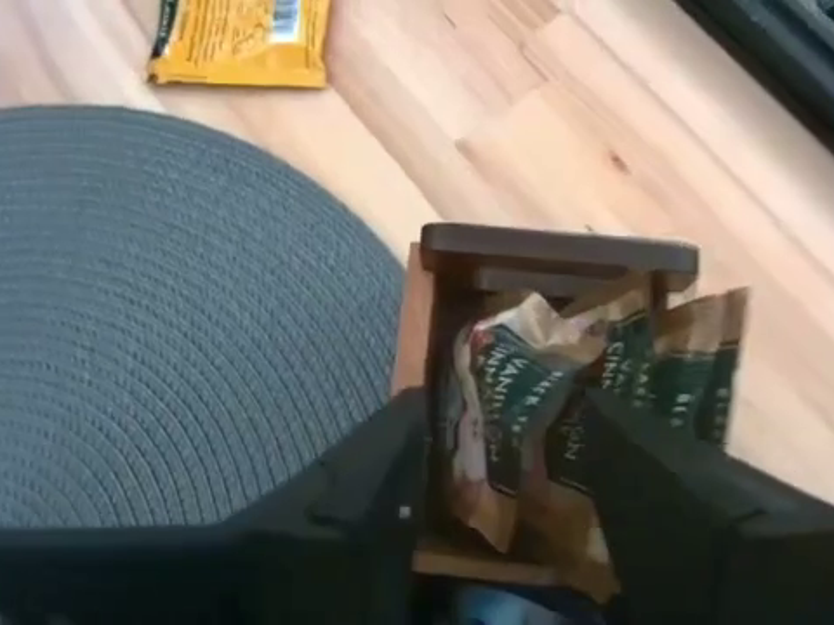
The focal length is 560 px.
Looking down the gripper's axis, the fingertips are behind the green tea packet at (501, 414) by 2 cm.
